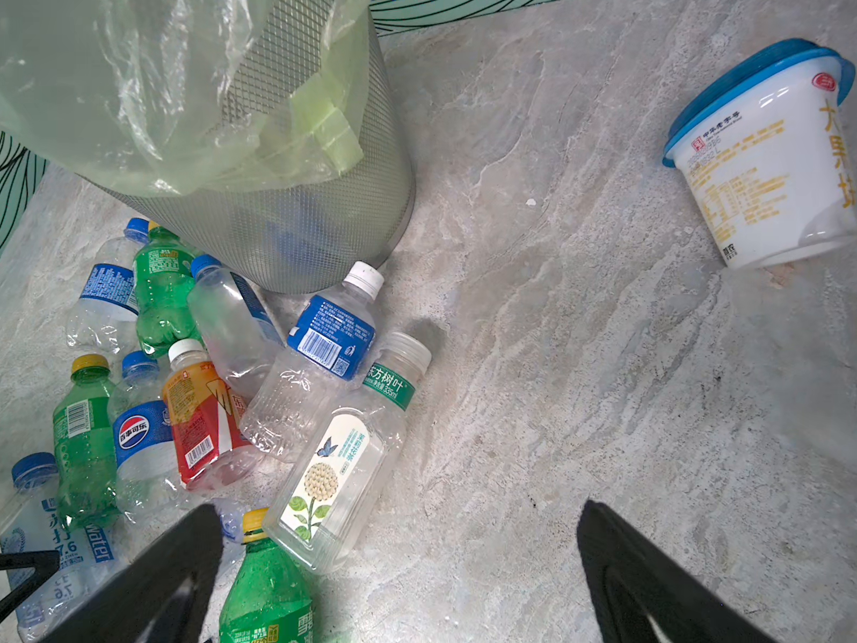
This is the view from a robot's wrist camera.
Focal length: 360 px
[request] Are both of these false from the camera's view: 'the yellow cap at pixel (91,359) is left of the gripper' and 'the gripper is right of the yellow cap at pixel (91,359)'?
[reply] no
[request] Is a small leftward camera yaw a good way to centre the yellow cap at pixel (91,359)?
[reply] yes
[request] Which vertical edge of the frame is not the closest one to the green-labelled bottle at pixel (84,439), right or left?
[reply] right
